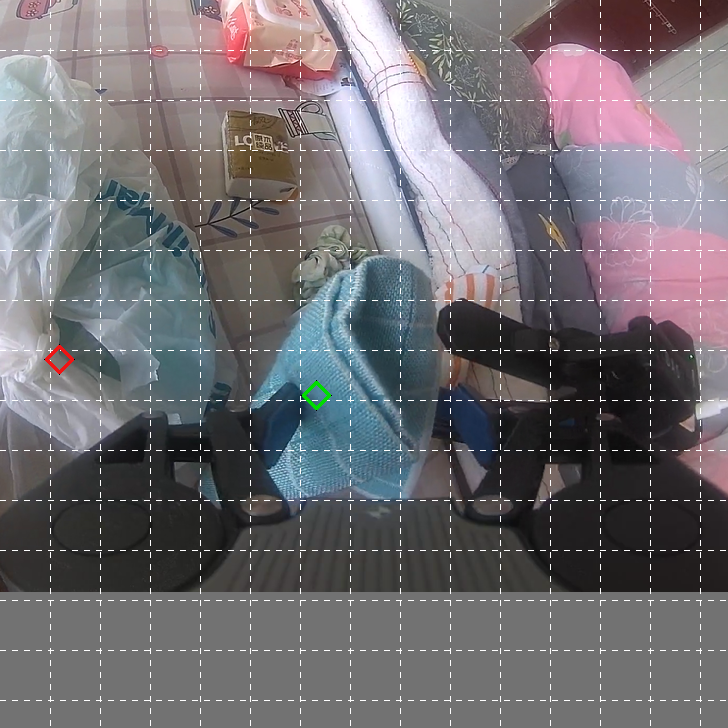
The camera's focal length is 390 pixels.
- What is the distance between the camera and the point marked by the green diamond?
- about 0.128m
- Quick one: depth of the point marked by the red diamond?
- about 0.112m
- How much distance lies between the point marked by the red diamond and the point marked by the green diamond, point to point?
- about 0.100m
